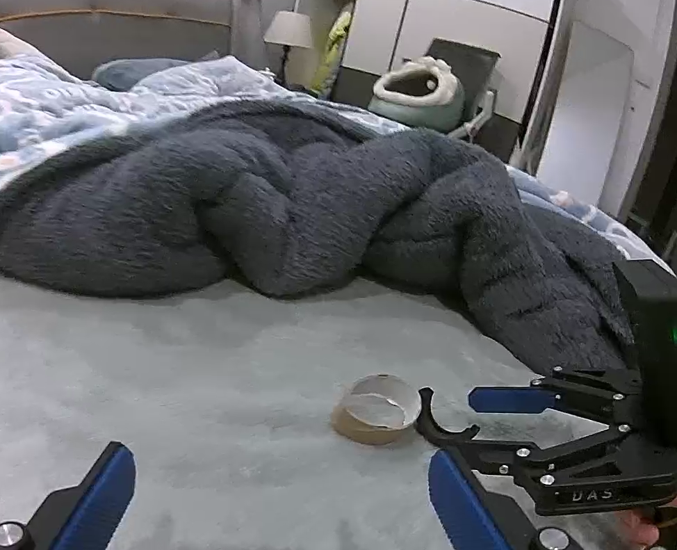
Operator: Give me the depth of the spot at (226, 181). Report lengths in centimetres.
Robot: Approx. 32.5 centimetres.
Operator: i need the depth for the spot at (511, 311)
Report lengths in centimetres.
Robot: Approx. 39.9 centimetres.
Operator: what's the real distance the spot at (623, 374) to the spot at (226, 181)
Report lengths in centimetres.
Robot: Approx. 32.7 centimetres.
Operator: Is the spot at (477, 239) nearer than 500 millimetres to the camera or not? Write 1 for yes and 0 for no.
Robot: 1
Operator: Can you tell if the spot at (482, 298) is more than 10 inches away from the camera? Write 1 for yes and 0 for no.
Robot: 1
